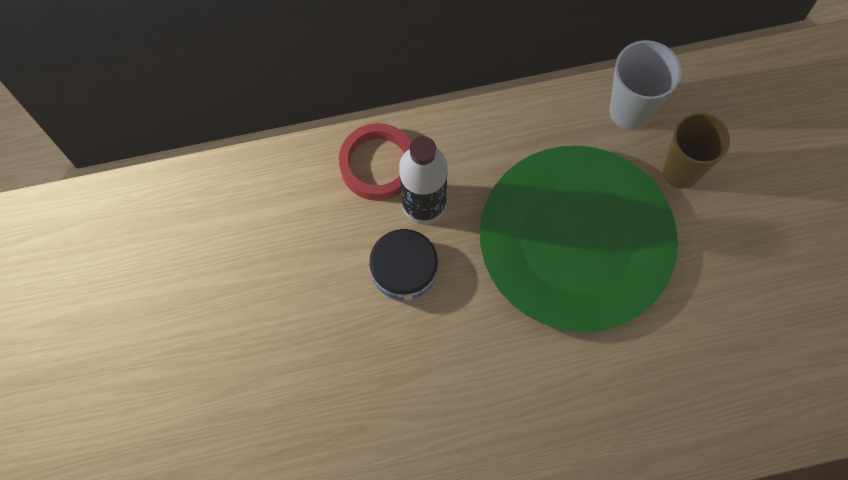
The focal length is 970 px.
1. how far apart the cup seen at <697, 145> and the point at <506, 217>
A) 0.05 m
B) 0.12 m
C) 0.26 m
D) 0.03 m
C)
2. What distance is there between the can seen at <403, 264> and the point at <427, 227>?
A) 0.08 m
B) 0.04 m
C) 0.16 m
A)
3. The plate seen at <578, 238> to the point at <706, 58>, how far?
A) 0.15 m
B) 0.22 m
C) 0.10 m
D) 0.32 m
D)
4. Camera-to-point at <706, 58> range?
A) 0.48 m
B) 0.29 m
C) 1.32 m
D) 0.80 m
C)
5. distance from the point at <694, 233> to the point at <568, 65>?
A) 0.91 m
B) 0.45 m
A)
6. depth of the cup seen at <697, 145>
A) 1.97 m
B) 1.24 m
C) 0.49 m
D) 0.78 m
B)
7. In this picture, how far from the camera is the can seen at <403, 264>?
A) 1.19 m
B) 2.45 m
A)
